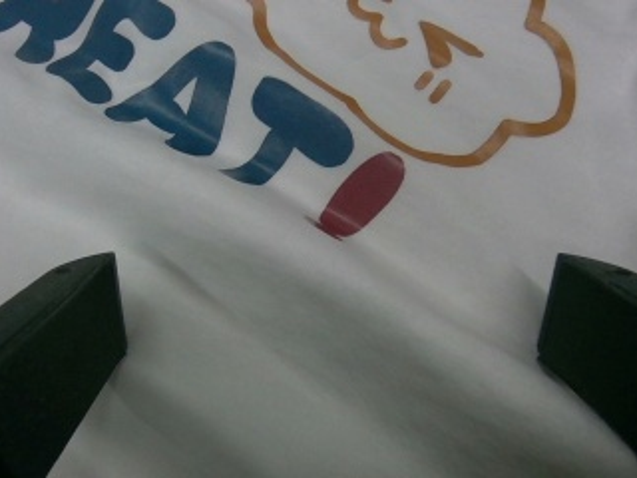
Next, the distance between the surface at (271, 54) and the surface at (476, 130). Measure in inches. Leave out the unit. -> 2.4
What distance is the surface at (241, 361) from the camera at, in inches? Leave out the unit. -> 3.2
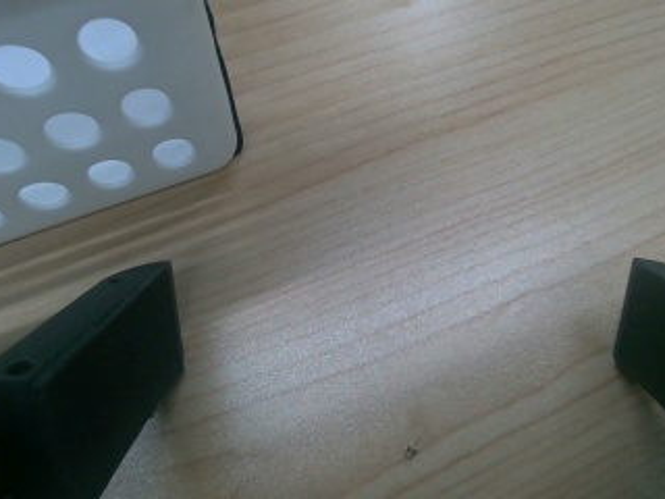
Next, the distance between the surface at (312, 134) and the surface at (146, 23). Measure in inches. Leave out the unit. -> 2.3
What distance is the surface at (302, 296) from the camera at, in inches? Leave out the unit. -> 4.2
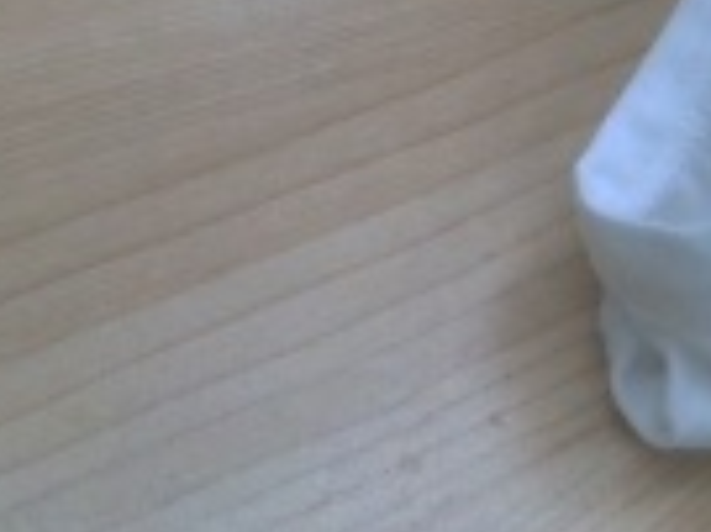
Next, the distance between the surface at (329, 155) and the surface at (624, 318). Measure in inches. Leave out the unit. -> 2.5
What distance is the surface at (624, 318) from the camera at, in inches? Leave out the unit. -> 7.7
